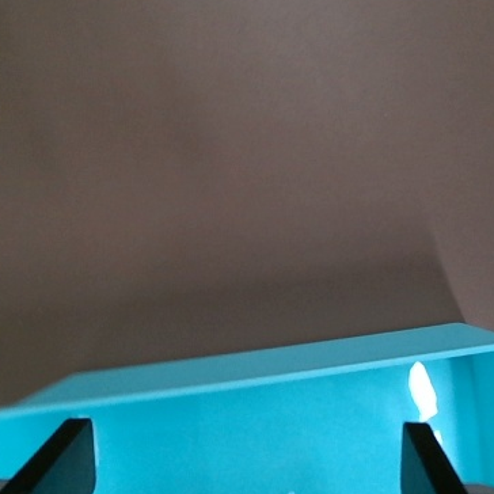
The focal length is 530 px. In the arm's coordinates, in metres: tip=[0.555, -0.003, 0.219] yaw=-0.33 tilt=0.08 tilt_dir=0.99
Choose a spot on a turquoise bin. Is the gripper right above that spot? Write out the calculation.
Turquoise bin: at (254, 458)
Spot straight below the gripper: (263, 312)
Error right in the picture ≈ -0.010 m
Error up in the picture ≈ -0.108 m
Picture right, in the arm's axes = (cos(yaw), sin(yaw)) = (cos(-0.33), sin(-0.33)) = (0.946, -0.324)
Picture up, in the arm's axes = (-sin(yaw), cos(yaw)) = (0.324, 0.946)
Move = error right × picture right + error up × picture up = -0.010 × (0.946, -0.324) + (-0.108) × (0.324, 0.946) = (-0.044, -0.099) m
New position = tip + move = (0.555, -0.003) + (-0.044, -0.099) = (0.511, -0.102) m
Length of the move = √((-0.044)² + (-0.099)²) = 0.108 m
Lined up (within 0.02 m)? 0.108 ≥ 0.02, so no
